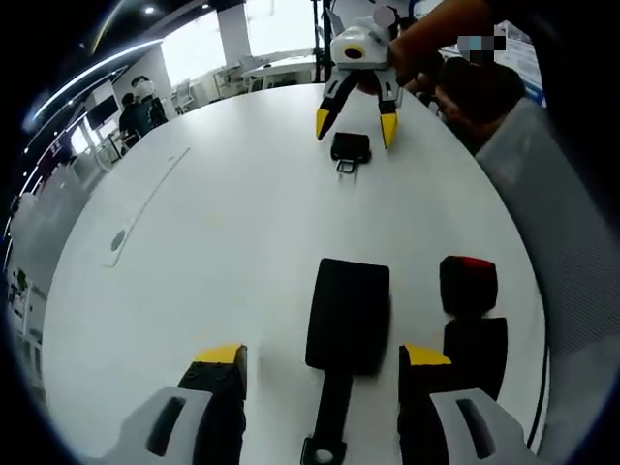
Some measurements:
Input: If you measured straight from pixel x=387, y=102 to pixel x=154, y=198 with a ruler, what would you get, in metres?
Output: 0.379 metres
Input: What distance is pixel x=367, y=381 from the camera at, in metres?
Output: 0.120 metres
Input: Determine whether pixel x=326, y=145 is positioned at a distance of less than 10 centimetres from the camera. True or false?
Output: False
